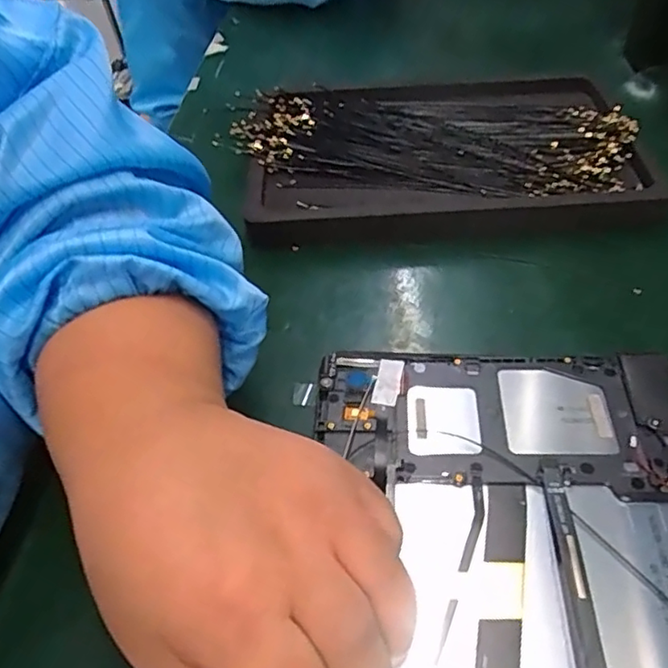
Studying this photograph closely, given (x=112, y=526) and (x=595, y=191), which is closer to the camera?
(x=112, y=526)

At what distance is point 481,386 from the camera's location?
0.254 meters

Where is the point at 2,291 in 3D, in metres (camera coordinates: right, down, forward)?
(-0.105, -0.014, 0.200)

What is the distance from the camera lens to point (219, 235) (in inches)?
9.84

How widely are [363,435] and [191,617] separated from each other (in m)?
0.106

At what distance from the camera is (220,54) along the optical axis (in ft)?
1.792

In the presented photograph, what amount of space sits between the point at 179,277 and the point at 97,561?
9.3 centimetres

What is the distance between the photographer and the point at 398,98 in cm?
42.9

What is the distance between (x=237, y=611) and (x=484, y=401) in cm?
13.6

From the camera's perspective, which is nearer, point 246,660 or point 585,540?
point 246,660

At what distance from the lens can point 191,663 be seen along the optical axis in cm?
15.6

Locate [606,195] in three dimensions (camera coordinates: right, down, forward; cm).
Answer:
(15.0, -7.6, 33.1)

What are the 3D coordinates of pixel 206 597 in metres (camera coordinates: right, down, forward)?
(-0.031, 0.064, 0.153)

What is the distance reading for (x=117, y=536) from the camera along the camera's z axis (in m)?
0.173

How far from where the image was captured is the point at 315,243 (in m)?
0.355

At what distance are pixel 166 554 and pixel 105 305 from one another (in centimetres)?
8.9

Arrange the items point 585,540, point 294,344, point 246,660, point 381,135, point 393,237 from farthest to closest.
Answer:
point 381,135 > point 393,237 > point 294,344 > point 585,540 > point 246,660

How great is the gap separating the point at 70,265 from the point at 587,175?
0.280 meters

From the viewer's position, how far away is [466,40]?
0.601 meters

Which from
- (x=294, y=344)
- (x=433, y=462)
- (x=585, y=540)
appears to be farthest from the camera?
(x=294, y=344)

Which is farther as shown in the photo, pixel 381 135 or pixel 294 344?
pixel 381 135

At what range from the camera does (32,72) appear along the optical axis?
0.755 ft

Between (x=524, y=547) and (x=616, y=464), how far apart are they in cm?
4.8
